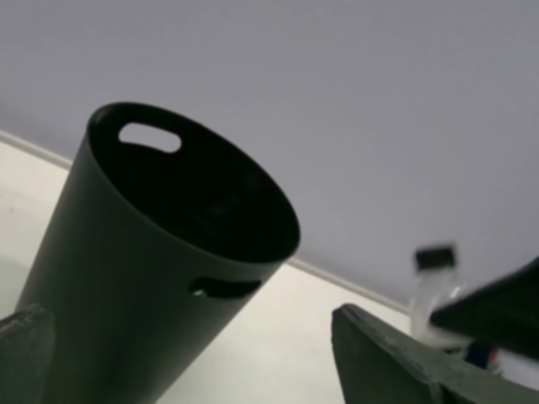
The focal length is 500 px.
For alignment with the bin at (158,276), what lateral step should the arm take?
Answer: Left: 3.1 centimetres
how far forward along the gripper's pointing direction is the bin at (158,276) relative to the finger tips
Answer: 12.5 centimetres
